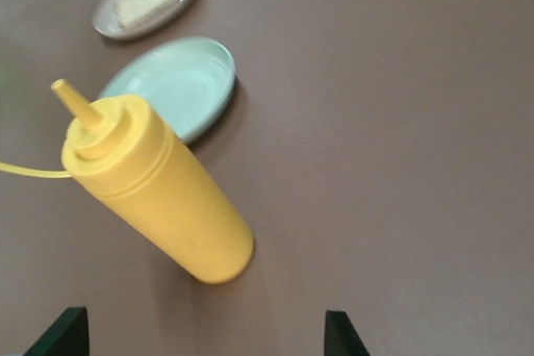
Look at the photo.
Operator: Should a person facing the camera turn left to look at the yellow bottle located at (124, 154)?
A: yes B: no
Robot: B
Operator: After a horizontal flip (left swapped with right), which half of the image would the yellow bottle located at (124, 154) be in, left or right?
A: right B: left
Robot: A
